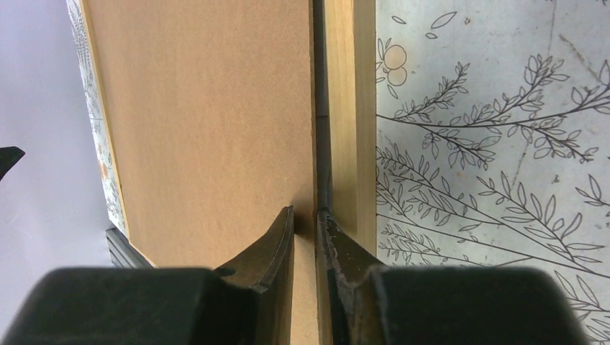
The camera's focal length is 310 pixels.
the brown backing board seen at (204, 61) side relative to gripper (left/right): left
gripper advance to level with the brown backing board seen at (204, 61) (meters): 0.108
